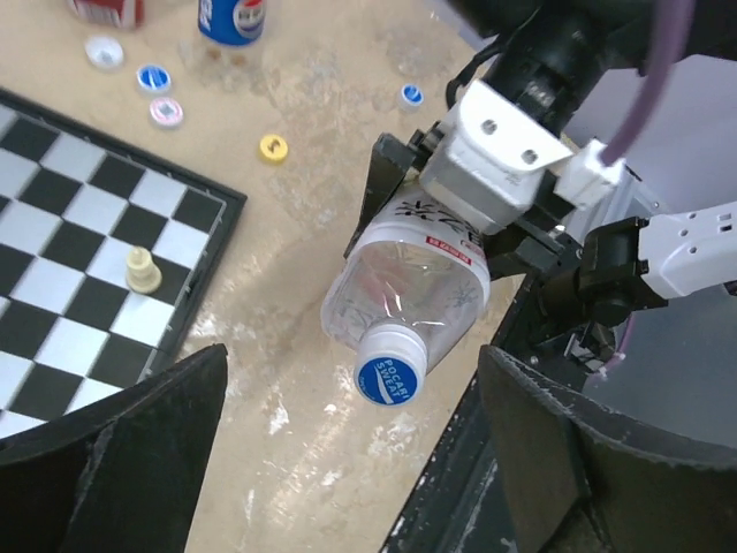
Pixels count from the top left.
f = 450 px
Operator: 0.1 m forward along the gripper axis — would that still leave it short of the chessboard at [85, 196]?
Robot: yes
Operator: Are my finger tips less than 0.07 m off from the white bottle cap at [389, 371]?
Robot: yes
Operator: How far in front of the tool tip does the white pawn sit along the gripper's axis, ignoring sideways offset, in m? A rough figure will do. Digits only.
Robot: 0.14
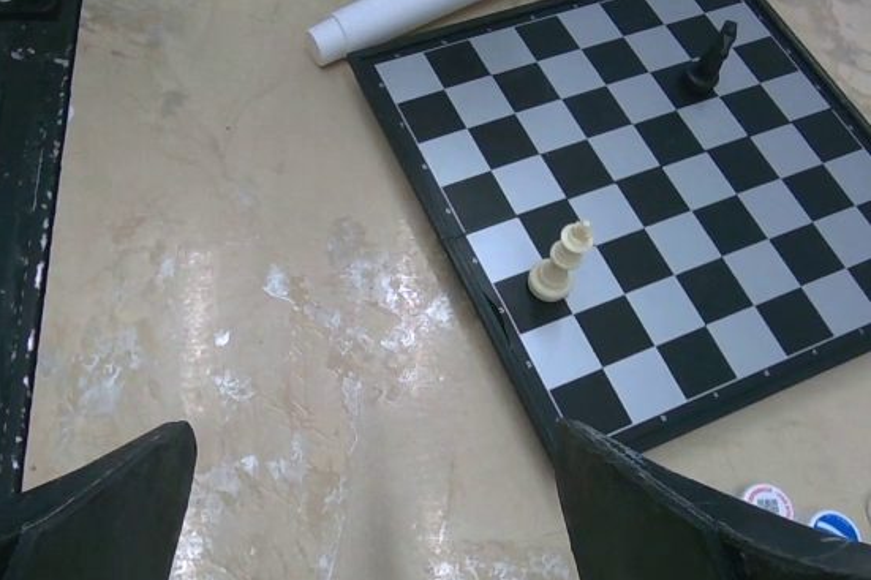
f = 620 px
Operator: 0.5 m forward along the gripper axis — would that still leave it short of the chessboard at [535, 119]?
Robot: no
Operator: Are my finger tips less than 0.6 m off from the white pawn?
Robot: yes
